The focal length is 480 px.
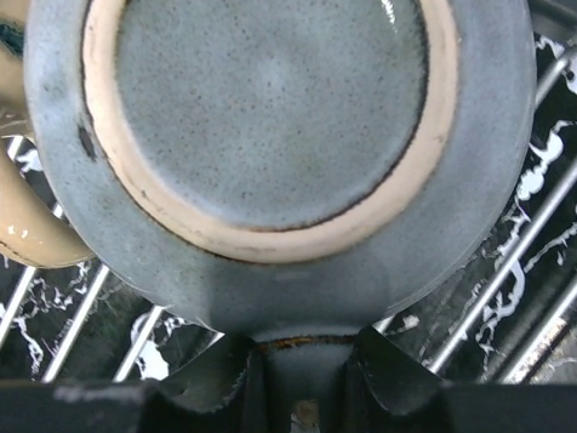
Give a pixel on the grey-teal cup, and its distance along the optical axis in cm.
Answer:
(283, 103), 6.9 cm

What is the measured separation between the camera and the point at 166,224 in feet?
0.244

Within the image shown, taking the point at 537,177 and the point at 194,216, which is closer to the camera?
the point at 194,216

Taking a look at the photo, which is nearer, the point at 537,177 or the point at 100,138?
the point at 100,138

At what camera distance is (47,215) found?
109mm

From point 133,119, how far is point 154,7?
16 millimetres

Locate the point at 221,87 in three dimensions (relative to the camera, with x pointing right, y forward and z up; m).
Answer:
(-0.010, 0.070, 0.018)

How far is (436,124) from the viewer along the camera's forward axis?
7.0cm

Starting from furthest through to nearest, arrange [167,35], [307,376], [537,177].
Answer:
[537,177]
[307,376]
[167,35]

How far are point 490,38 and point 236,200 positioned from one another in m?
0.046

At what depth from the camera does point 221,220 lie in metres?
0.073

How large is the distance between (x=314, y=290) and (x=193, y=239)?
0.070 feet

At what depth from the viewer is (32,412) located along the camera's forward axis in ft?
0.109

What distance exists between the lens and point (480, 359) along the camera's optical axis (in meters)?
0.204

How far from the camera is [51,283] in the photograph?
22.2cm

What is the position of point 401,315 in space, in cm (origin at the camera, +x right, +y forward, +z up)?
(5.0, 20.5, -4.4)

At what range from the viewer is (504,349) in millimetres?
202

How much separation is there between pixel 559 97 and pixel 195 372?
0.588ft
